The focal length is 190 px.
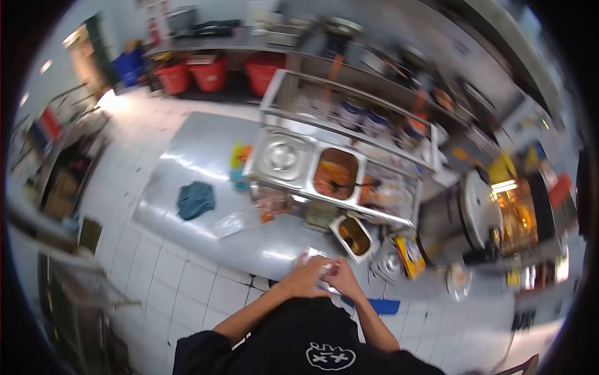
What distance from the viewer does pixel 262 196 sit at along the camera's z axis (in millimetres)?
747

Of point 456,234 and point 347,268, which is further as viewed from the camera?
point 456,234

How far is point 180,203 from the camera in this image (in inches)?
27.20

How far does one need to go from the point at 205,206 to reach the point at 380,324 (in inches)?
29.24

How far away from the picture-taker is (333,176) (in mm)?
657

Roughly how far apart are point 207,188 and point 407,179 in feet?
2.881

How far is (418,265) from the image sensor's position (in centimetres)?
68.6

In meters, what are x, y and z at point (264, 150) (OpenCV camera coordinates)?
(-0.104, -0.128, 0.567)

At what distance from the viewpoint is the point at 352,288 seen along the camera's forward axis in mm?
451

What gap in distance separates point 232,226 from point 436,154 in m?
0.806

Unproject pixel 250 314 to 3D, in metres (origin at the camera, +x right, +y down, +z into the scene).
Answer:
(-0.125, 0.318, 0.414)

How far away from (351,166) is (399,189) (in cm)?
26.5

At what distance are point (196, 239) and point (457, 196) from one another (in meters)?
1.056

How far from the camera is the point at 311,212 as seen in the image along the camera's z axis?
73.3 centimetres

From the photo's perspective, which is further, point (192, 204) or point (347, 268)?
point (192, 204)

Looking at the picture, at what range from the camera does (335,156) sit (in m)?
0.693

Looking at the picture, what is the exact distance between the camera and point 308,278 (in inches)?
19.20

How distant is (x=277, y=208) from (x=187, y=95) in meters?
2.236

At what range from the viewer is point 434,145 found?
53.6cm

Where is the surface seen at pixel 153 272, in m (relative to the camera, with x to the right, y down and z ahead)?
(-1.275, 0.701, 1.205)
